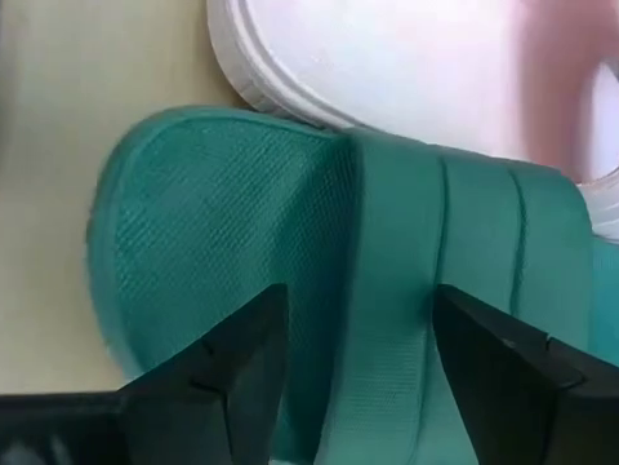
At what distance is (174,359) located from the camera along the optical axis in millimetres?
69

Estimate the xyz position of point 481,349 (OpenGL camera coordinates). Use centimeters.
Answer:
(3.3, -2.2, -7.8)

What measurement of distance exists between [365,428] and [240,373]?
0.159 ft

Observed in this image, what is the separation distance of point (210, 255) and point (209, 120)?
0.032 meters

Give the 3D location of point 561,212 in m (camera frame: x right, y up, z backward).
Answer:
(0.072, 0.006, -0.115)

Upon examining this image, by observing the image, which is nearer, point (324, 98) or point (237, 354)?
point (237, 354)

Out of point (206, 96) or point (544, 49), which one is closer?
point (206, 96)

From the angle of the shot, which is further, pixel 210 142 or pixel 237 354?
pixel 210 142

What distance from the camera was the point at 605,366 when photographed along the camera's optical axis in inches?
2.42

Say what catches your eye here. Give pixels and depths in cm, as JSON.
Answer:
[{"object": "ribbed strap", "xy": [463, 233], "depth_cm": 10.7}, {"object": "pink slide", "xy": [437, 78], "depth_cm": 15.6}]

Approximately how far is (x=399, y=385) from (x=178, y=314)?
5.5cm

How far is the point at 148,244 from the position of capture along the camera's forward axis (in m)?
0.095

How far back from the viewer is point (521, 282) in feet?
0.359

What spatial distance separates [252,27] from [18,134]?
0.210 ft

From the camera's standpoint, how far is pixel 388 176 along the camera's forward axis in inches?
4.09

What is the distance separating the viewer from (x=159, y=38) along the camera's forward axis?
0.395 feet

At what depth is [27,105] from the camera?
107mm

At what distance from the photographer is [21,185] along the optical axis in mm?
106
